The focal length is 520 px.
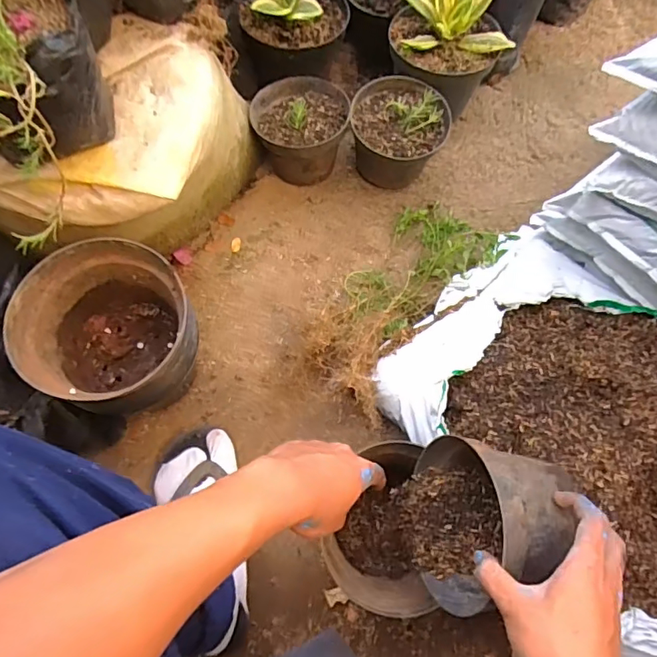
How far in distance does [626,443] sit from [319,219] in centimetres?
51.5

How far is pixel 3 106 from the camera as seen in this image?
47.4 centimetres

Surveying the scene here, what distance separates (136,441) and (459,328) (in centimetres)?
45.8

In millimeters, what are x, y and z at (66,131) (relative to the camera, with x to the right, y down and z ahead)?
(-267, -201, 535)

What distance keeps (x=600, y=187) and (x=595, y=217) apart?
4.7 centimetres

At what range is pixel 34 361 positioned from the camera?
0.546m

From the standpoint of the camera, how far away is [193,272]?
778 millimetres

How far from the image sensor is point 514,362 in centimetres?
65.2

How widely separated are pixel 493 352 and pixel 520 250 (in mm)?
191

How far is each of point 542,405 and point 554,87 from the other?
25.06 inches

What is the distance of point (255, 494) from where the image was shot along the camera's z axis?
35.1 cm

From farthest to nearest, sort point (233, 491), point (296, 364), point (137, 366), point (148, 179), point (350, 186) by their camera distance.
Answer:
point (350, 186) > point (296, 364) > point (137, 366) > point (148, 179) > point (233, 491)

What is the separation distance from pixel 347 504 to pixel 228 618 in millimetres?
247

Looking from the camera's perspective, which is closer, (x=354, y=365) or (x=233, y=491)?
(x=233, y=491)

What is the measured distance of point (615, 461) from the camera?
0.576 m

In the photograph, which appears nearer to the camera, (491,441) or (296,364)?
(491,441)

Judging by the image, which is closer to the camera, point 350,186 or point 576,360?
point 576,360

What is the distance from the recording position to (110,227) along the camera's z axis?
0.614 metres

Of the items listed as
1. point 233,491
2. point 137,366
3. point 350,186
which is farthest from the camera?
point 350,186

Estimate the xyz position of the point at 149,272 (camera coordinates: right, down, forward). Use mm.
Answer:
(-206, -64, 604)

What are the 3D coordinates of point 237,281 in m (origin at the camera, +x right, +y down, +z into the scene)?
(-0.136, -0.070, 0.783)

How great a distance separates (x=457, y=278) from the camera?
75.4 cm

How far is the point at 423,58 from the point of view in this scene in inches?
31.03
